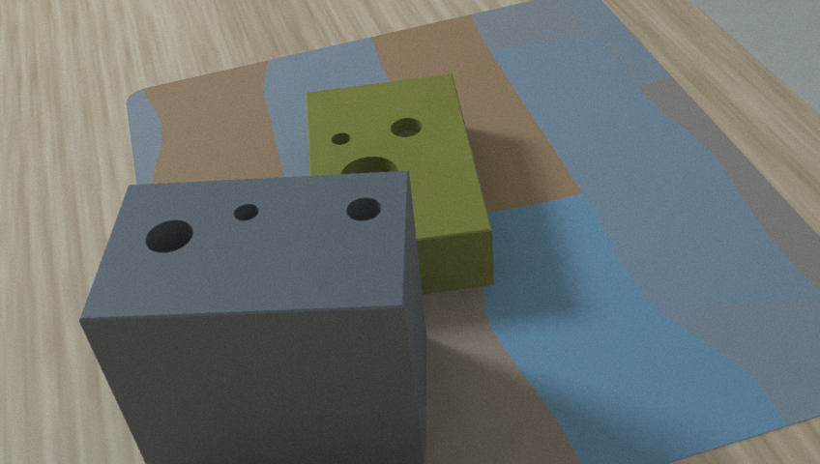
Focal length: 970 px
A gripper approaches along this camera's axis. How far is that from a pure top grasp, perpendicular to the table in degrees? 47
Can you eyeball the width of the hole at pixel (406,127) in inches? 0.5
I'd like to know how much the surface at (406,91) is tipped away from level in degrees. 0
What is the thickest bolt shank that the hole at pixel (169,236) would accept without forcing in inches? 0.5
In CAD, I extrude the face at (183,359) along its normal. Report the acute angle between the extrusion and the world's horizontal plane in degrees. 0
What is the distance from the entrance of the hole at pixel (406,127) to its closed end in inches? 0.2
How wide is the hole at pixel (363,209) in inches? 0.4
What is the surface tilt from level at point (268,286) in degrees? 0
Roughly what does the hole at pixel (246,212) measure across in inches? 0.3
